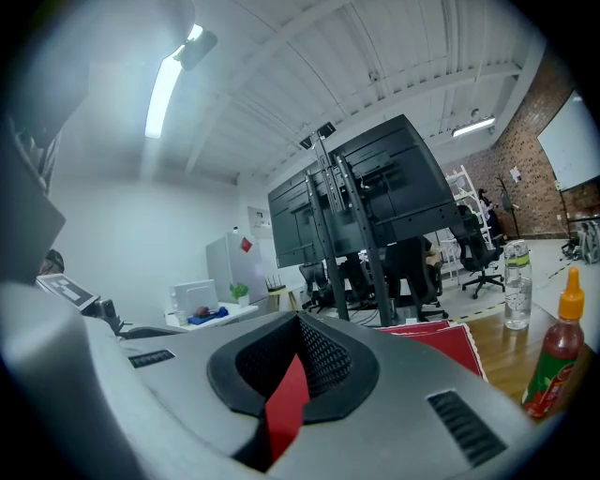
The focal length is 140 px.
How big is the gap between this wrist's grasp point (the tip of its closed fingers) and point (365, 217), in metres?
0.72

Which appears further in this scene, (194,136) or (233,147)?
(233,147)

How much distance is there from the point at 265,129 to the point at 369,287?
10.511 ft

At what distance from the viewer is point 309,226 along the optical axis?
1.10 meters

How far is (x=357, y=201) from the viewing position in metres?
0.73

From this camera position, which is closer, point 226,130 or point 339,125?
point 226,130

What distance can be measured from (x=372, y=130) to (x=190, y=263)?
2763 millimetres

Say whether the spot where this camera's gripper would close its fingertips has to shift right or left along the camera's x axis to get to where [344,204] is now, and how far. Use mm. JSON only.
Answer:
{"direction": "right", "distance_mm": 288}

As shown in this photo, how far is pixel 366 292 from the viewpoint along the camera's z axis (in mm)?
2126

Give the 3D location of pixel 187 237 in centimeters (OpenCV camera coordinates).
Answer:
(-183.4, -5.2, 198.1)

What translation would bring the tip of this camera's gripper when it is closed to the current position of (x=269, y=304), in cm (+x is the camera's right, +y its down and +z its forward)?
(-46.9, 98.1, 206.6)

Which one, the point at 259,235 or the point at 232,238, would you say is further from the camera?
the point at 259,235

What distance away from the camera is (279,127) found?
2.08m

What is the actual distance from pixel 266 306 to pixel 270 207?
1.55m

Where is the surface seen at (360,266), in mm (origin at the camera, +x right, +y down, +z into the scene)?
(979, 412, 2126)

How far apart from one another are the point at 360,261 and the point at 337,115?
2.59m

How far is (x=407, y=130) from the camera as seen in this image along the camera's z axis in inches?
25.64

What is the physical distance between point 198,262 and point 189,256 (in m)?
0.16

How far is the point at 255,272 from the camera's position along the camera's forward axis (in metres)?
2.05

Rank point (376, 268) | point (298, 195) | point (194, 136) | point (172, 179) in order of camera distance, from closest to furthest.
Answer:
point (376, 268), point (298, 195), point (194, 136), point (172, 179)

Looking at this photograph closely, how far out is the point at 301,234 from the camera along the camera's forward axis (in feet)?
3.80

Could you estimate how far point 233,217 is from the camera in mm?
2703

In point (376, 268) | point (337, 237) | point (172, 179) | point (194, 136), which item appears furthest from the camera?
point (172, 179)

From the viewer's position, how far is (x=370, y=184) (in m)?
0.81

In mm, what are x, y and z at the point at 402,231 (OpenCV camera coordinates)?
(566, -53, 672)

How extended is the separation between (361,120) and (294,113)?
1177 mm

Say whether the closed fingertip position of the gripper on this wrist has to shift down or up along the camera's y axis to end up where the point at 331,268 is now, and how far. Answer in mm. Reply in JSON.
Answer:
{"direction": "down", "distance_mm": 112}
